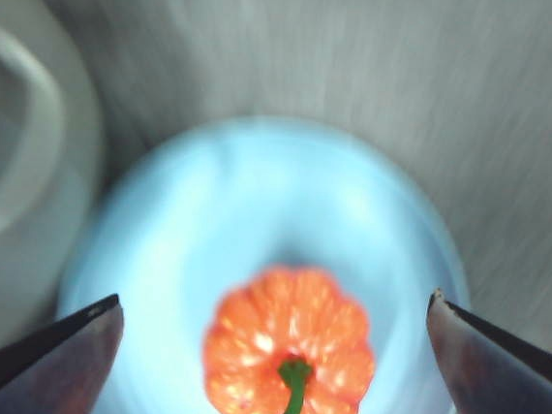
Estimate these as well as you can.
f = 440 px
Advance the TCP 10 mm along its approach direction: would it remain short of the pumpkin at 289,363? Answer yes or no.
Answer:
Yes.
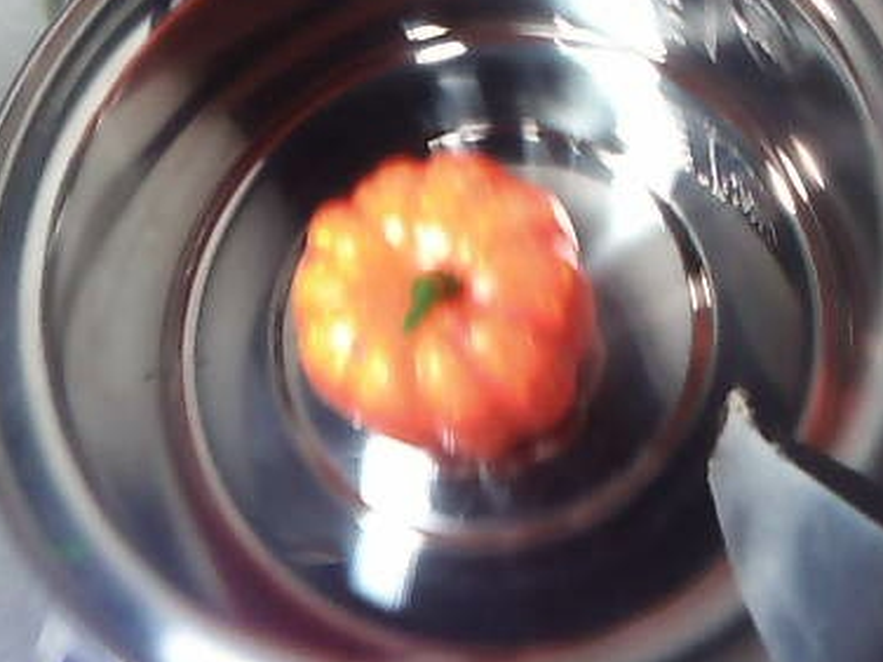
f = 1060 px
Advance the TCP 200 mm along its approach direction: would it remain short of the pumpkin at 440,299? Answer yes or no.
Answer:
No.
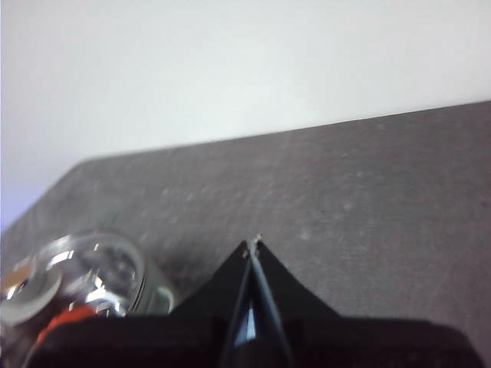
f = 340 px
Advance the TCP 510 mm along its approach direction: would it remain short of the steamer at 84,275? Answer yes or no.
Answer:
No.
